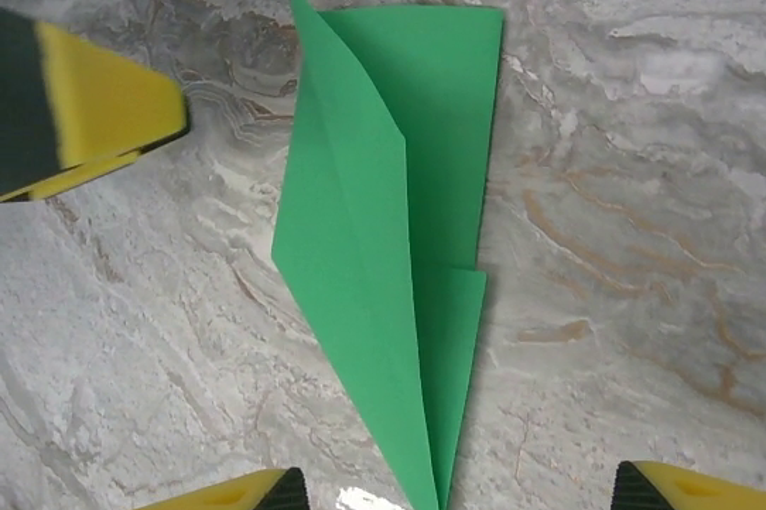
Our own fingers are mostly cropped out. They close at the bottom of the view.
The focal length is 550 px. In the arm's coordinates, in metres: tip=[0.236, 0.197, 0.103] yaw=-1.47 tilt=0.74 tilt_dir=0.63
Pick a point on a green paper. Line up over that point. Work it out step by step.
Green paper: at (378, 222)
Where the gripper would land: (581, 438)
Error right in the picture ≈ -0.058 m
Error up in the picture ≈ 0.072 m
Picture right, in the arm's axes = (cos(yaw), sin(yaw)) = (cos(-1.47), sin(-1.47)) = (0.101, -0.995)
Picture up, in the arm's axes = (-sin(yaw), cos(yaw)) = (0.995, 0.101)
Move = error right * picture right + error up * picture up = -0.058 * (0.101, -0.995) + 0.072 * (0.995, 0.101) = (0.066, 0.065) m
Target = tip + move = (0.236, 0.197) + (0.066, 0.065) = (0.302, 0.262) m
Distance to move = sqrt(0.066^2 + 0.065^2) = 0.093 m
Lined up to begin with (within 0.02 m)? 0.093 >= 0.02, so no
